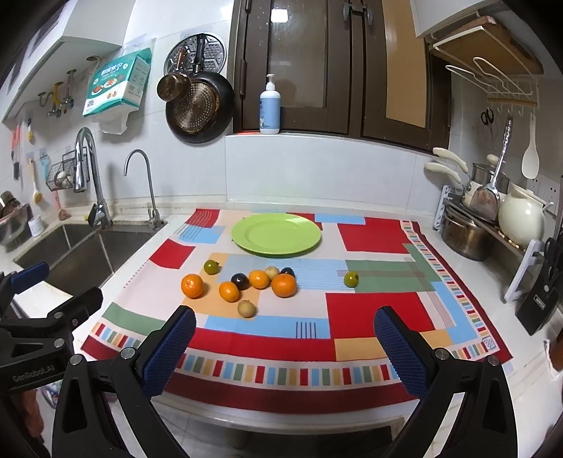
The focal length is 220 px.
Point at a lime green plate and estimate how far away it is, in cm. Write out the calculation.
Pixel: (270, 234)
Endpoints: (231, 234), (321, 234)
Size in pixels = 321 - 231 = 90 px
Actual size ≈ 21.8 cm
Depth = focal length · actual size / size in pixels = 220 · 21.8 / 90 = 53.3 cm
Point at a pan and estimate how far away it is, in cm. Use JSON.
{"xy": [200, 116], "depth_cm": 49.6}
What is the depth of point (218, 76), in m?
0.451
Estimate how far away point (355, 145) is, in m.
0.559
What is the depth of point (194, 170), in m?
0.618
